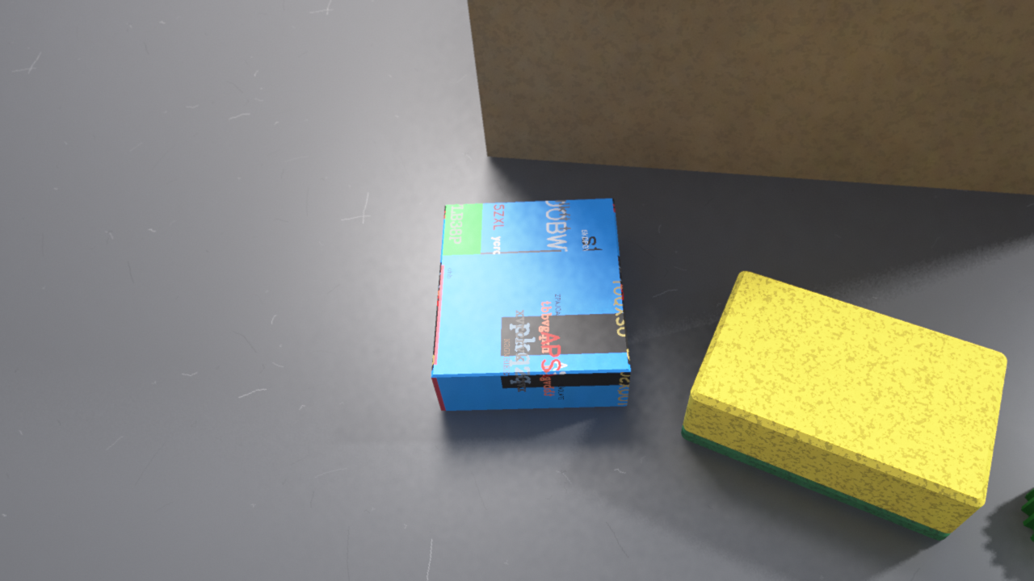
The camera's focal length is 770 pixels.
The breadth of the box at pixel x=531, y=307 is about 2.8 inches.
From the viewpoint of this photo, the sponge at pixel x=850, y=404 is 10.1 inches away.
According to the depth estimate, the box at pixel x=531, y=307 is 11.6 inches from the camera.
